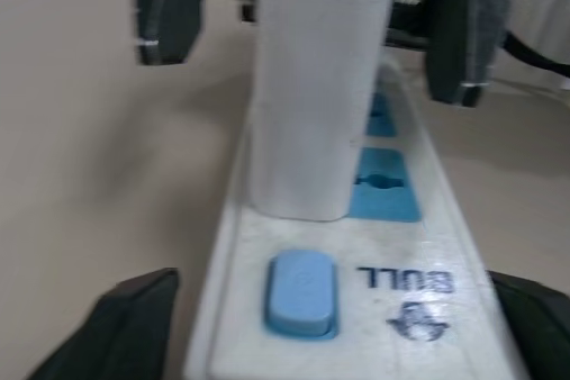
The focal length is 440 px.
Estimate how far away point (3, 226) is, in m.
0.13
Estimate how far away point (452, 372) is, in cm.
7.5
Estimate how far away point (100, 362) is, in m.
0.07
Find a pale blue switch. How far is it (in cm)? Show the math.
Position in the image: (301, 282)
Endpoints: (267, 294), (335, 294)
Span in pixels = 335 - 267 = 68 px
True span ≈ 1.3 cm
Depth = focal length * true span / span in pixels = 440 * 1.3 / 68 = 8.4 cm
